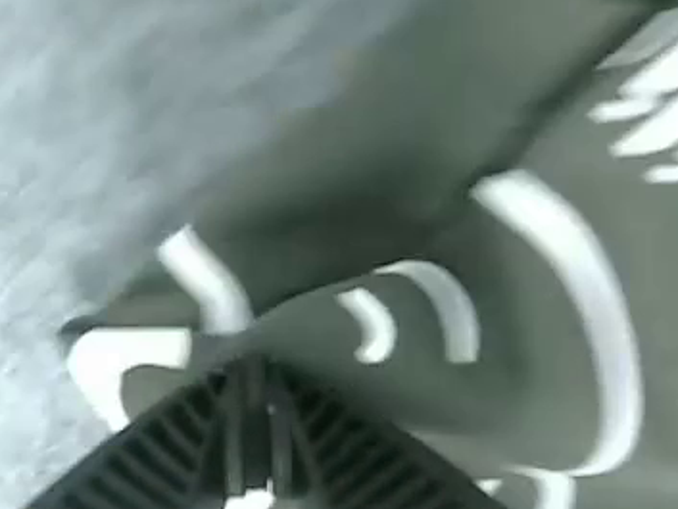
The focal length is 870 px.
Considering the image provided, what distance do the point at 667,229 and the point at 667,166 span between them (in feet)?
0.034

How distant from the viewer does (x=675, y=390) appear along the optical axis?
14.6 cm

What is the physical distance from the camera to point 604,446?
151 millimetres

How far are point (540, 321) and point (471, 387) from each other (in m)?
0.015

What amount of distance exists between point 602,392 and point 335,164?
0.061 metres

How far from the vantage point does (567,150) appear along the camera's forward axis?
126 millimetres

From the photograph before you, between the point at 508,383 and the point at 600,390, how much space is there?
1.5 cm

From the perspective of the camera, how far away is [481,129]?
0.122m

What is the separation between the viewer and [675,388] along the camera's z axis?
0.146 m

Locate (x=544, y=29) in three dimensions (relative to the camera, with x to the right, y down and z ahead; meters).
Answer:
(0.027, -0.030, 0.116)

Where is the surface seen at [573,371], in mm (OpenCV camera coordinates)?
(38, 19, 144)

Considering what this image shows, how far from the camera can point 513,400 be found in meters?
0.145

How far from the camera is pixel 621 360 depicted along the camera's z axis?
143 millimetres

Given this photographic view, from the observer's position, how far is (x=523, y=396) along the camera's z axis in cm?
14.5

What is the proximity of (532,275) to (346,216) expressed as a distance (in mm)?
31

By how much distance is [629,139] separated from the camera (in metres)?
0.125

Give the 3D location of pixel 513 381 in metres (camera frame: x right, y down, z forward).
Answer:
(0.028, 0.020, 0.144)

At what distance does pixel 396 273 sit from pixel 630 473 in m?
0.060
